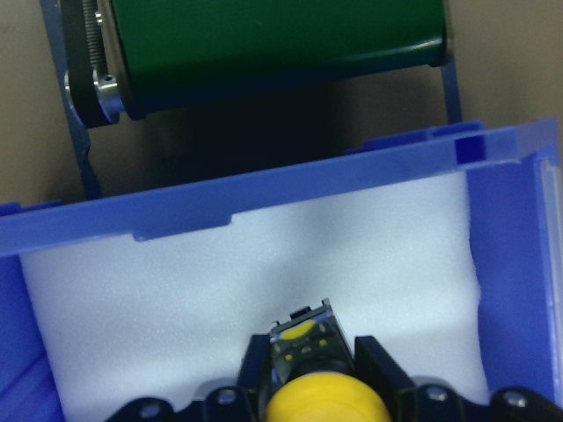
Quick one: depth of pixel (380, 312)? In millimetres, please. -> approximately 262 mm
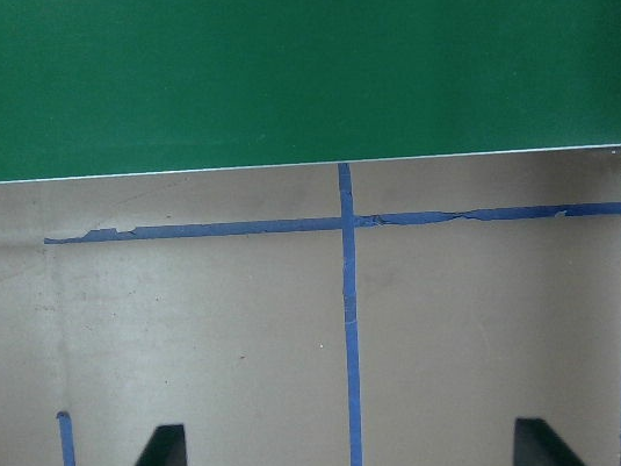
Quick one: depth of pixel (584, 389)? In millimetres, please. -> approximately 461 mm
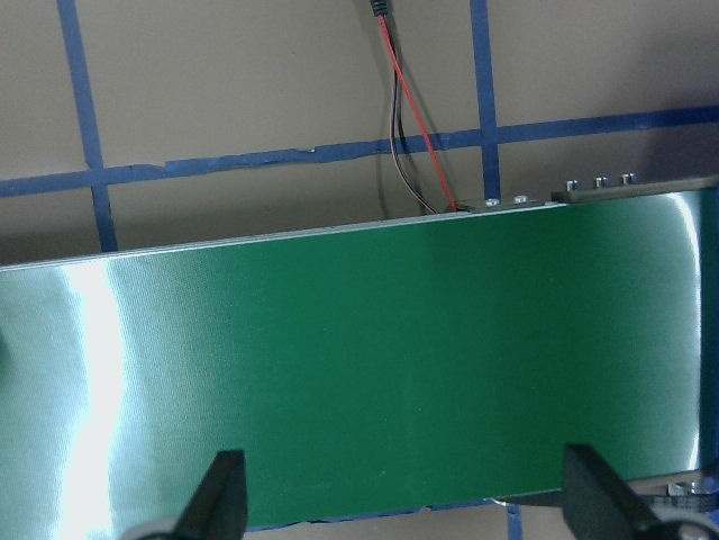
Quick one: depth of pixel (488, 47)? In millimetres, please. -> approximately 305 mm
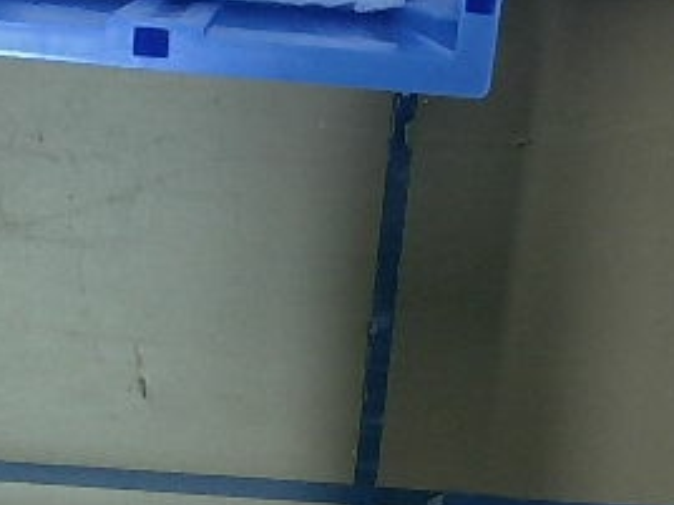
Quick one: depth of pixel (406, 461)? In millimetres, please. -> approximately 519 mm
